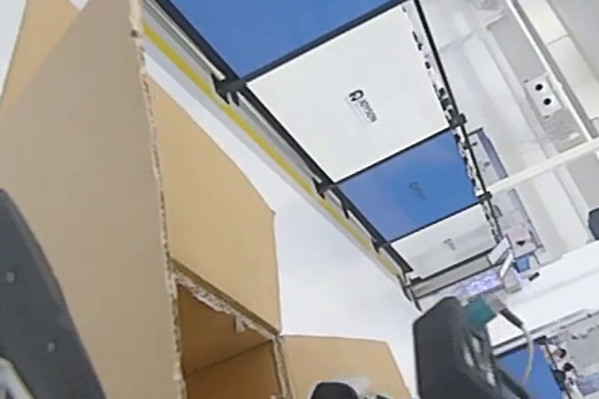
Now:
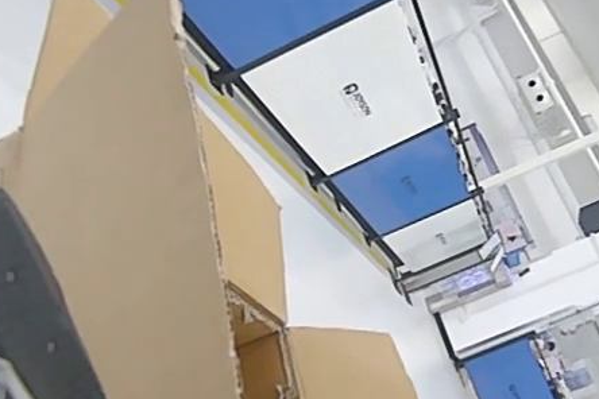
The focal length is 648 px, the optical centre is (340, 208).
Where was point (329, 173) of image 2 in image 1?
[336, 179]
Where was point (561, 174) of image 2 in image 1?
[570, 177]
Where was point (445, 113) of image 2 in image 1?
[452, 119]
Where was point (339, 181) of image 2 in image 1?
[346, 187]
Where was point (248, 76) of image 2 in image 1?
[254, 84]
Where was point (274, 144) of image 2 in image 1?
[280, 152]
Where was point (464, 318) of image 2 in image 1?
hidden
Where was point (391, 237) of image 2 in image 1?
[400, 244]
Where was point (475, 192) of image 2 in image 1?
[483, 196]
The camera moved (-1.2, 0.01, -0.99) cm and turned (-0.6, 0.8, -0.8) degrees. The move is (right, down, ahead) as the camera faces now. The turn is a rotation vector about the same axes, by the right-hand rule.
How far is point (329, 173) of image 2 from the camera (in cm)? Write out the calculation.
Same point in image 1: (336, 179)
Lens distortion: small
Corrected for the turn = (336, 179) rotated by (0.6, -0.8, 0.8) degrees = (327, 172)
Parallax in x = 327 - 329 = -2 px, too small to triangulate
Depth ~ 441.9 cm
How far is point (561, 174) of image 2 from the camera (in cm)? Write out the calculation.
Same point in image 1: (570, 177)
Lens distortion: small
Corrected for the turn = (570, 177) rotated by (0.6, -0.8, 0.8) degrees = (560, 174)
Parallax in x = 560 - 561 = -1 px, too small to triangulate
Depth ~ 838.7 cm
